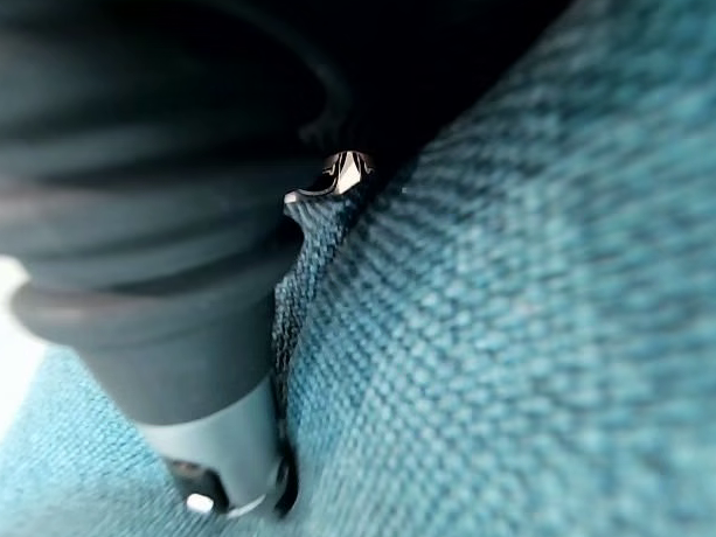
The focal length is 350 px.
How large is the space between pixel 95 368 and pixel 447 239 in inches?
2.93

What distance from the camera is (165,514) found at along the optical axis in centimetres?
10.6

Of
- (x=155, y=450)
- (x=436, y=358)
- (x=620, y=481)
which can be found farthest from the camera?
(x=155, y=450)

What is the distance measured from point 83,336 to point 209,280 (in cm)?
2.4

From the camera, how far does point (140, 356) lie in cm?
6.8

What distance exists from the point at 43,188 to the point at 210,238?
2.2cm

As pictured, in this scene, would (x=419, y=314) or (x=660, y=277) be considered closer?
(x=660, y=277)

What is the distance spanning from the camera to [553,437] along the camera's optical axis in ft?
0.147

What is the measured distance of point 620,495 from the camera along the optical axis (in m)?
0.036

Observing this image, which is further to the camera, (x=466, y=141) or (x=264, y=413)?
(x=264, y=413)

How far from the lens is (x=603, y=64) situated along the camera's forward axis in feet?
0.160

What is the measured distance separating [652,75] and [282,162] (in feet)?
0.171

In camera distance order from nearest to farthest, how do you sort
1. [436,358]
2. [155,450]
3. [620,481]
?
[620,481] < [436,358] < [155,450]

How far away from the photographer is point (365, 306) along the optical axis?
76 mm

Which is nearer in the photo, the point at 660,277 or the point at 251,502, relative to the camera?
the point at 660,277

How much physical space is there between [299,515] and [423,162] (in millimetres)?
85

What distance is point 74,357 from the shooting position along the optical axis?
0.106 meters

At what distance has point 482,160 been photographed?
0.060m

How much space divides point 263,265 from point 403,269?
2.7 centimetres

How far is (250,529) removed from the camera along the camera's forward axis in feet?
0.336

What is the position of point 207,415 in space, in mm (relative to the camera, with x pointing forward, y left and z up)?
(79, 35, -34)

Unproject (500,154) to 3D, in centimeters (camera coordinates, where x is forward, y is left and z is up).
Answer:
(5.8, -2.3, 1.8)

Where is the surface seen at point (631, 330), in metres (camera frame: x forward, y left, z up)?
(0.041, -0.031, -0.007)
